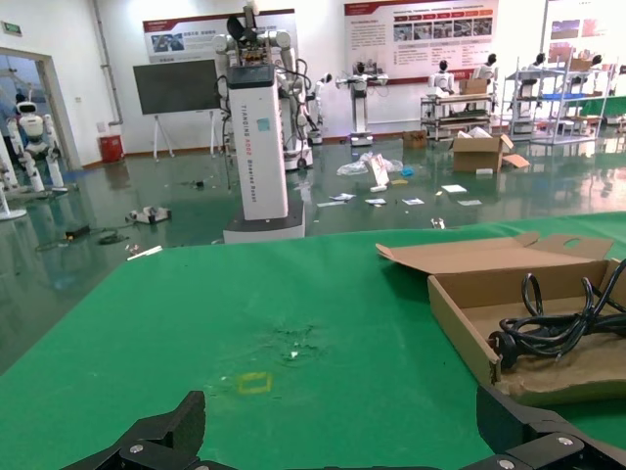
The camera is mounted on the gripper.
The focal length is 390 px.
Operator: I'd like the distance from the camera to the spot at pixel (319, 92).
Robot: ~6.13 m
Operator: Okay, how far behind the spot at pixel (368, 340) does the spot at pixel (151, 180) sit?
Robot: ~4.66 m
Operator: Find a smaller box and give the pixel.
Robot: (460, 313)
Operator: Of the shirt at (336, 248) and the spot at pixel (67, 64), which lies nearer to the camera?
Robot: This photo doesn't show any shirt.
